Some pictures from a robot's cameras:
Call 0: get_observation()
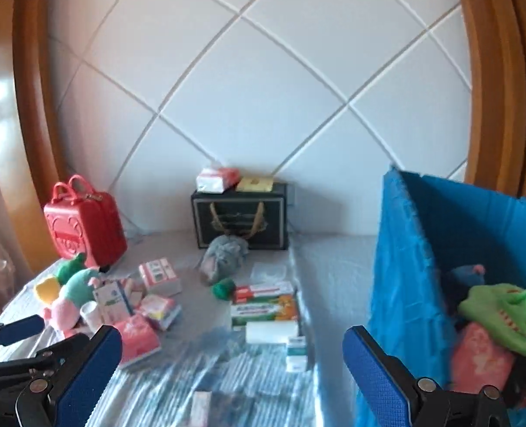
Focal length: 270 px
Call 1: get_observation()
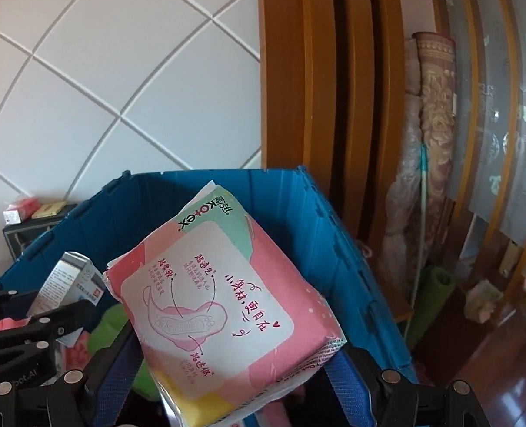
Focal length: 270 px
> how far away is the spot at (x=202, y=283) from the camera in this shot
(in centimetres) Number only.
8.9
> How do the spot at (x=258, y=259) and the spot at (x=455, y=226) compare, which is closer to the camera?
spot at (x=258, y=259)
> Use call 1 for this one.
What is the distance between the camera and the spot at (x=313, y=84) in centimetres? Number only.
68.7
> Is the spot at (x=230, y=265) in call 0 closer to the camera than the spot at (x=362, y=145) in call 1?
yes
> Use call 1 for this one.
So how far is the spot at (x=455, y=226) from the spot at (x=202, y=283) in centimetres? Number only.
134.8
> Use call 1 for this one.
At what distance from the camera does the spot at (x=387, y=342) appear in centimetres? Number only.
15.3
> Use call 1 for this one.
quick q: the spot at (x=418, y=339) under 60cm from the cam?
no
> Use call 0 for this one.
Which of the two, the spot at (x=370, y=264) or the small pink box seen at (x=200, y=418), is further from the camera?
spot at (x=370, y=264)
